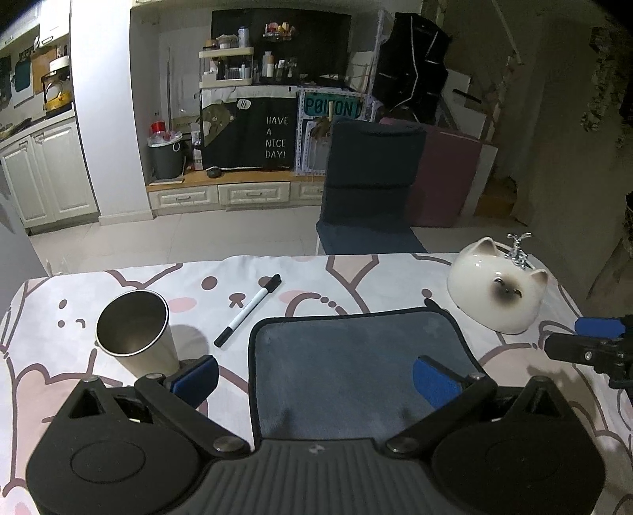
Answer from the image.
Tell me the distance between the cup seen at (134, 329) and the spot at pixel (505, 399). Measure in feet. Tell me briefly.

Roughly 1.1 feet.

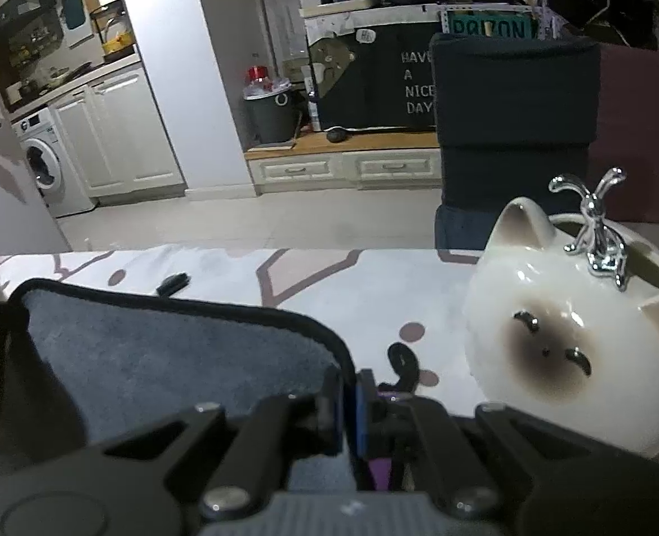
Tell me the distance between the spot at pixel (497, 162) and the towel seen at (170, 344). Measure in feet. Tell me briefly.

Roughly 2.9 feet.

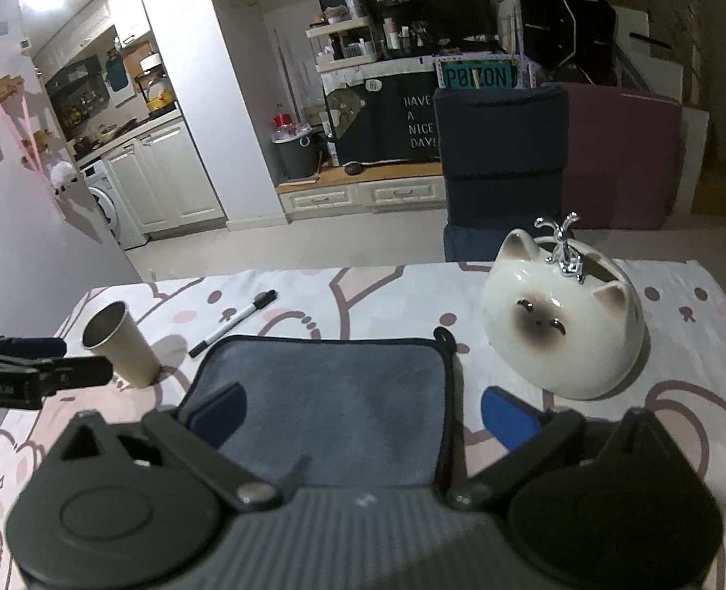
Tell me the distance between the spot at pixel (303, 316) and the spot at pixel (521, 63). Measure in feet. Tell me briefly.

Roughly 5.4 feet.

